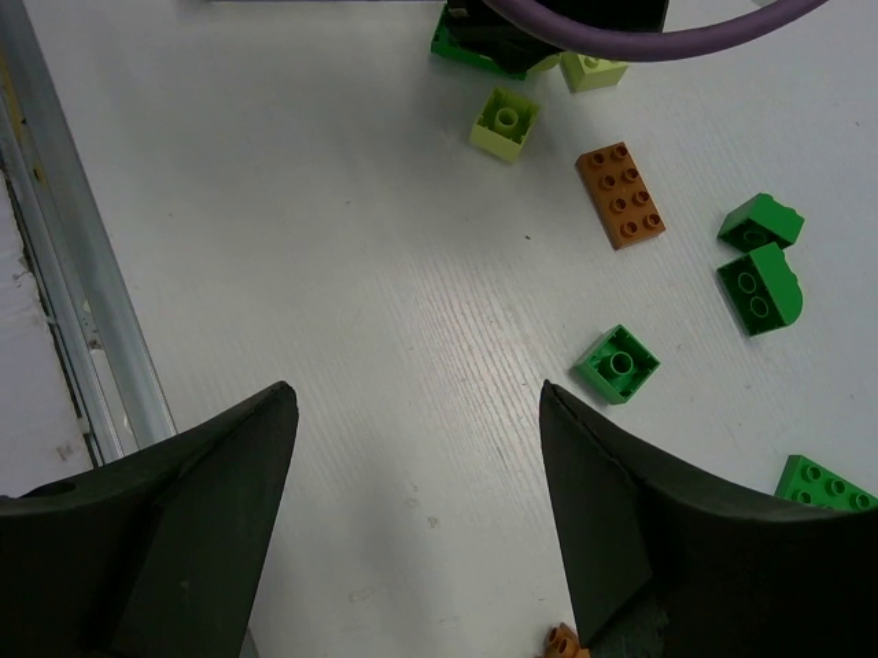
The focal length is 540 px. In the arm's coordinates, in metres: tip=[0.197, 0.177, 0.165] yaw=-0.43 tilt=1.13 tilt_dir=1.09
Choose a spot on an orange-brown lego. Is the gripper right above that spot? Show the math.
Orange-brown lego: pixel (629, 215)
Going straight down, the gripper lands at: (395, 433)
Offset right in the image: about 0.138 m
Offset up in the image: about 0.133 m
Image right, in the arm's axes = (cos(yaw), sin(yaw)) = (cos(-0.43), sin(-0.43)) = (0.909, -0.417)
Image up, in the arm's axes = (-sin(yaw), cos(yaw)) = (0.417, 0.909)
Move = offset right * image right + offset up * image up = 0.138 * (0.909, -0.417) + 0.133 * (0.417, 0.909) = (0.181, 0.063) m
Goal = tip + move = (0.197, 0.177) + (0.181, 0.063) = (0.378, 0.240) m
Length of the move = sqrt(0.181^2 + 0.063^2) = 0.192 m
Lined up (within 0.02 m)? 0.192 >= 0.02, so no
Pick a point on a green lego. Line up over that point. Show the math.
Green lego: pixel (618, 363)
Going straight down, the gripper lands at: (395, 433)
Offset right in the image: about 0.124 m
Offset up in the image: about 0.039 m
Image right, in the arm's axes = (cos(yaw), sin(yaw)) = (cos(-0.43), sin(-0.43)) = (0.909, -0.417)
Image up, in the arm's axes = (-sin(yaw), cos(yaw)) = (0.417, 0.909)
Move = offset right * image right + offset up * image up = 0.124 * (0.909, -0.417) + 0.039 * (0.417, 0.909) = (0.129, -0.016) m
Goal = tip + move = (0.197, 0.177) + (0.129, -0.016) = (0.326, 0.161) m
Length of the move = sqrt(0.129^2 + (-0.016)^2) = 0.130 m
Lined up to begin with (within 0.02 m)? 0.130 >= 0.02, so no
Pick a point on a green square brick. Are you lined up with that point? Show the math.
Green square brick: pixel (504, 124)
Going straight down, the gripper lands at: (395, 433)
Offset right in the image: about 0.060 m
Offset up in the image: about 0.187 m
Image right, in the arm's axes = (cos(yaw), sin(yaw)) = (cos(-0.43), sin(-0.43)) = (0.909, -0.417)
Image up, in the arm's axes = (-sin(yaw), cos(yaw)) = (0.417, 0.909)
Move = offset right * image right + offset up * image up = 0.060 * (0.909, -0.417) + 0.187 * (0.417, 0.909) = (0.133, 0.145) m
Goal = tip + move = (0.197, 0.177) + (0.133, 0.145) = (0.330, 0.322) m
Length of the move = sqrt(0.133^2 + 0.145^2) = 0.197 m
Lined up (within 0.02 m)? 0.197 >= 0.02, so no
